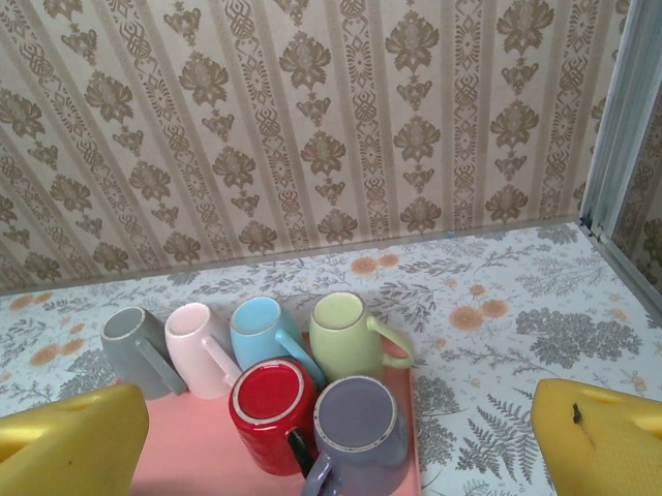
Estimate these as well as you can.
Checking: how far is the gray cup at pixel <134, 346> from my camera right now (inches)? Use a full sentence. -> The depth of the gray cup at pixel <134, 346> is 17.9in.
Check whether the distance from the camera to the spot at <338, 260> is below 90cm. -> Yes
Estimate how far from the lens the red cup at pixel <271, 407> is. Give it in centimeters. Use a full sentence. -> In camera coordinates, the red cup at pixel <271, 407> has a depth of 37.1cm.
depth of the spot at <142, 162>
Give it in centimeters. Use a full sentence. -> The depth of the spot at <142, 162> is 62.5cm.
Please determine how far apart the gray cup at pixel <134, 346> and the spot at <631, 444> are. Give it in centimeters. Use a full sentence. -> The direct distance between the gray cup at pixel <134, 346> and the spot at <631, 444> works out to 48.4cm.
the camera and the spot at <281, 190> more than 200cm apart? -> No
